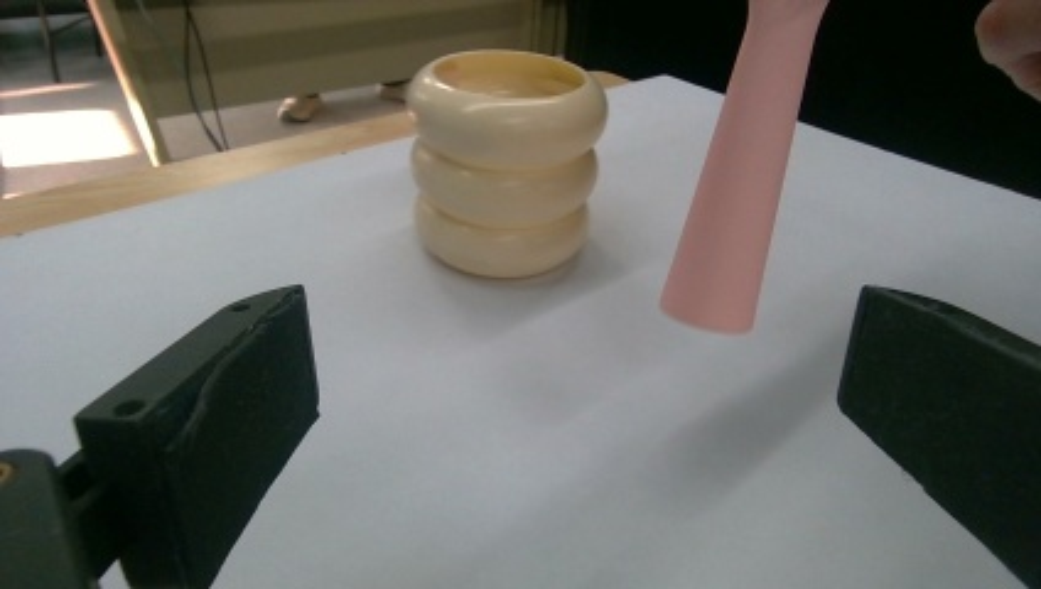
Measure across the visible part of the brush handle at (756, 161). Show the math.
Real size ≈ 2.4 cm
Edges: (709, 151), (784, 168)
Apparent size = √((784 - 709)² + (168 - 151)²) = 77 px
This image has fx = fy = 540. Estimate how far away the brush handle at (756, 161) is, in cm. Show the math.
Distance from the camera = focal length × real size / apparent size = 540 × 2.4 / 77 = 16.8 cm
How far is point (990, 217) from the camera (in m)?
0.386
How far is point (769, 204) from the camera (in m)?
0.170
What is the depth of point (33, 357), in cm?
23.5
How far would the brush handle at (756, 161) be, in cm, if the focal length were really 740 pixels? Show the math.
Distance from the camera = focal length × real size / apparent size = 740 × 2.4 / 77 = 23.1 cm
